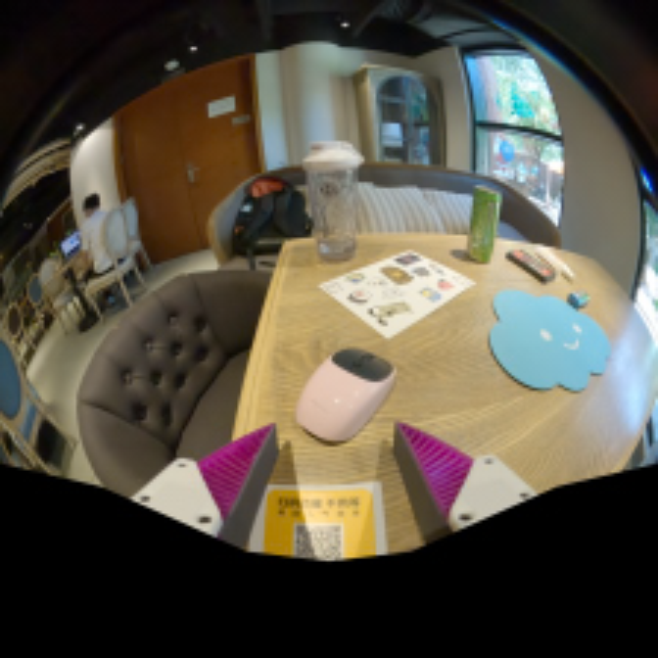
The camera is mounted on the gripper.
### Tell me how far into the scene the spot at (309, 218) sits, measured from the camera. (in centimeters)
117 centimeters

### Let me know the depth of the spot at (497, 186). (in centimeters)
121 centimeters

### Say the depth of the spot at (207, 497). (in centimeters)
7 centimeters

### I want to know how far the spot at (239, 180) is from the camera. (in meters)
2.44 meters

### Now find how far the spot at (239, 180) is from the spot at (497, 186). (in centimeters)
257 centimeters

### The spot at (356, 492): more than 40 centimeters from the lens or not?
no

